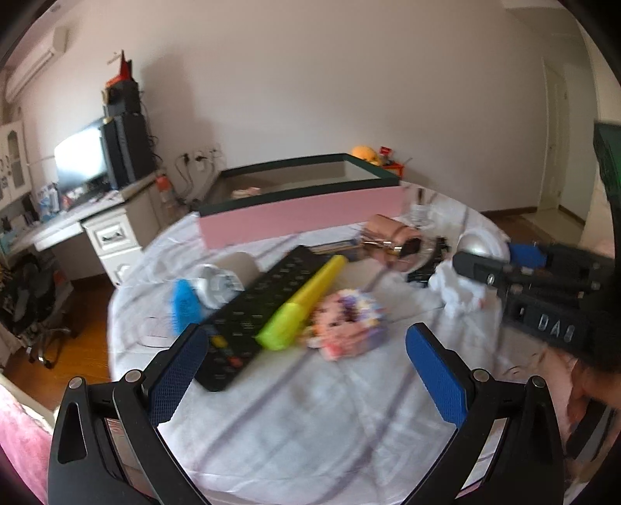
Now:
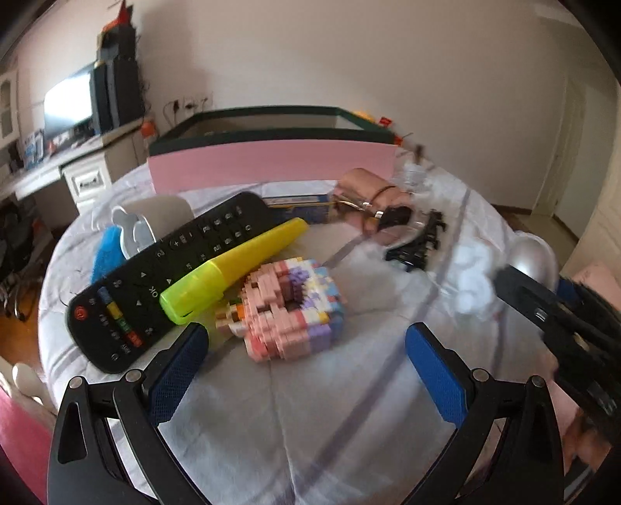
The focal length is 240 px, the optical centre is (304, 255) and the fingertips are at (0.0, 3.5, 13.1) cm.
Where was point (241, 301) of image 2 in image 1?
[315, 322]
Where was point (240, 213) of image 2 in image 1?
[299, 261]
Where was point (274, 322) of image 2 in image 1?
[343, 331]
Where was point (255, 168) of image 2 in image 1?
[290, 222]
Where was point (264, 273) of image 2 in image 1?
[328, 302]
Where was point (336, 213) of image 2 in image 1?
[365, 252]
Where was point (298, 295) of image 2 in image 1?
[353, 313]
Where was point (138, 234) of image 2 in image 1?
[220, 284]
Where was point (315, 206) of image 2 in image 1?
[349, 249]
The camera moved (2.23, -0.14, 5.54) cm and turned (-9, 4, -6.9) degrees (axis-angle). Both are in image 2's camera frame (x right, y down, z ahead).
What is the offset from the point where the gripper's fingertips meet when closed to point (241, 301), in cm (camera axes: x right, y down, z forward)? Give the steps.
Match in image 1: (315, 322)
Lens distortion: small
Corrected for the turn = (315, 322) rotated by (9, -4, 6.9) degrees = (293, 283)
Disparity in x = 293 - 241 = 52 px
Pixels from centre = 293 - 304 = -11 px
Depth = (focal length * move right - pixels from centre * move ahead) / disparity = (240 * 2.23 - (-11) * 5.54) / 52 = (535.2 - (-60.94)) / 52 = 596.14 / 52 = 11.5 cm
Right of the camera = (x - centre x) * depth / focal length = (241 - 304) * 11.5 / 240 = -3.0 cm
Down from the camera = (y - centre y) * depth / focal length = (301 - 255) * 11.5 / 240 = 2.2 cm
Offset = (right, down, depth) - fingertips = (-3.0, 2.2, 11.5) - (0.0, 3.5, 13.1) = (-3.0, -1.3, -1.6) cm
If I closed now, would that point be between the fingertips? maybe
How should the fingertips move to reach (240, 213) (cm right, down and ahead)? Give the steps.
Match in image 1: (299, 261)
Lens distortion: small
Corrected for the turn = (299, 261) rotated by (9, -4, 6.9) degrees = (284, 221)
Disparity in x = 284 - 240 = 44 px
Pixels from centre = 284 - 304 = -20 px
Depth = (focal length * move right - pixels from centre * move ahead) / disparity = (240 * 2.23 - (-20) * 5.54) / 44 = (535.2 - (-110.8)) / 44 = 646 / 44 = 14.7 cm
Right of the camera ≈ -4.1 cm
Down from the camera ≈ -2.7 cm
Offset = (right, down, depth) - fingertips = (-4.1, -2.7, 14.7) - (0.0, 3.5, 13.1) = (-4.1, -6.2, 1.6) cm
If I closed now, would that point be between the fingertips? no
